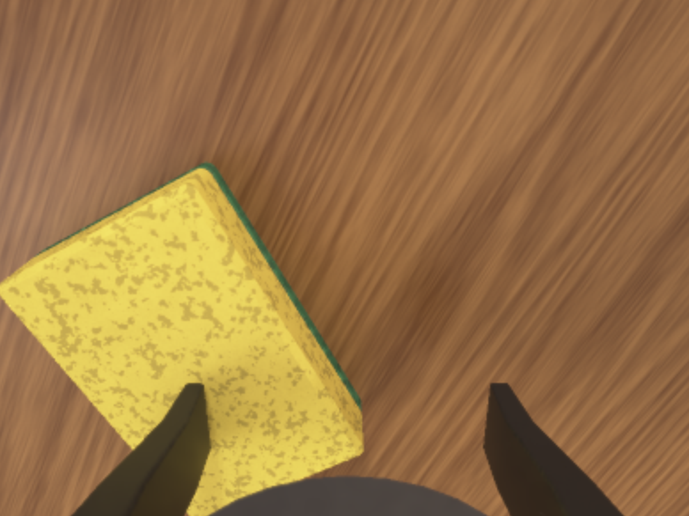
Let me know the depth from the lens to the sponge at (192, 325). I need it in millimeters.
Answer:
Somewhere near 151 mm.
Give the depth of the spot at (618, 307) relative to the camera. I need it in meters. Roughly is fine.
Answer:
The spot at (618, 307) sits about 0.18 m away.
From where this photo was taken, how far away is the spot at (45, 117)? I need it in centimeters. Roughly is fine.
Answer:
Estimated at 16 cm.
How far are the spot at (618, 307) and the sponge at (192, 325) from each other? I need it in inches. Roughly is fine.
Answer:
5 in
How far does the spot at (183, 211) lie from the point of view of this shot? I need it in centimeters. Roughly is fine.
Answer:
Maybe 14 cm.
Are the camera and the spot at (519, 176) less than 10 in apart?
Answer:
yes
